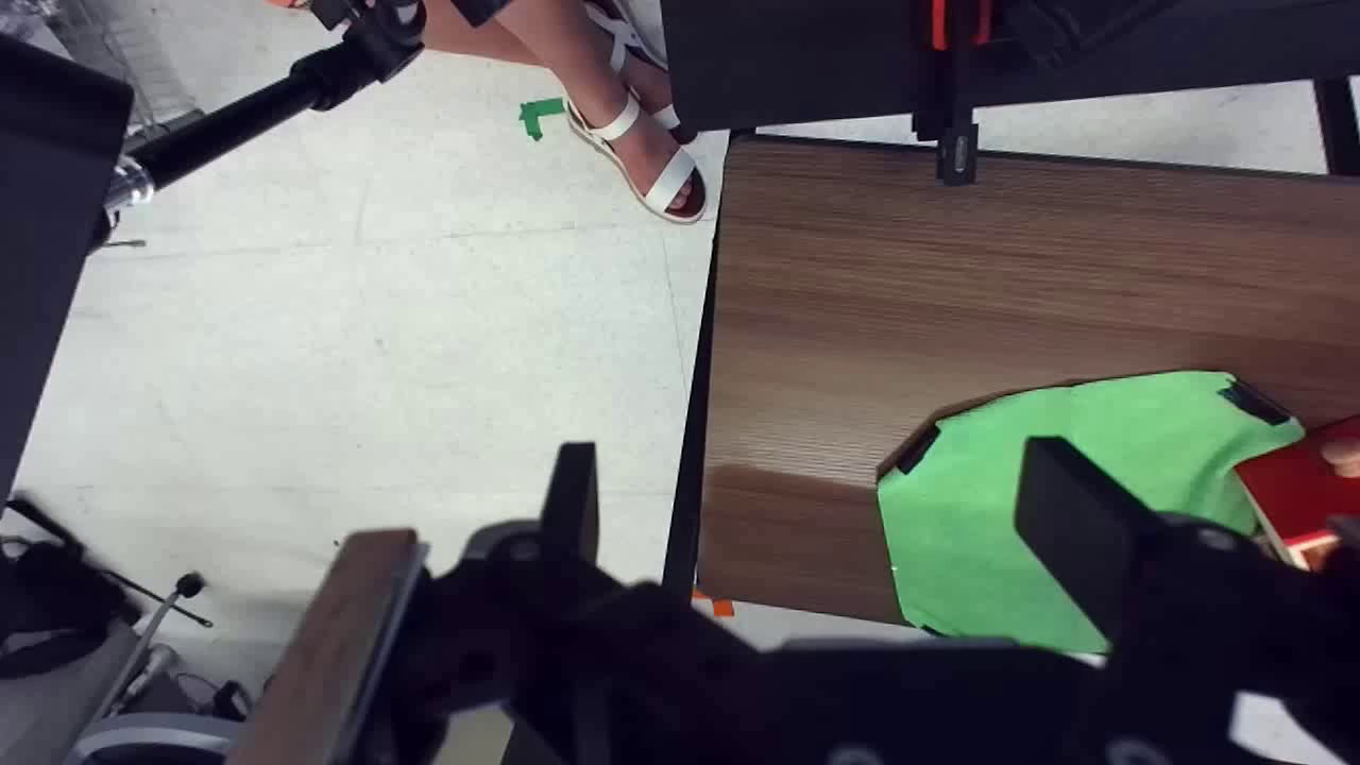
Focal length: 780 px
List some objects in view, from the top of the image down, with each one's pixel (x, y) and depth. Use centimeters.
green tape: [531, 113], 126.3 cm
green cloth: [961, 565], 69.1 cm

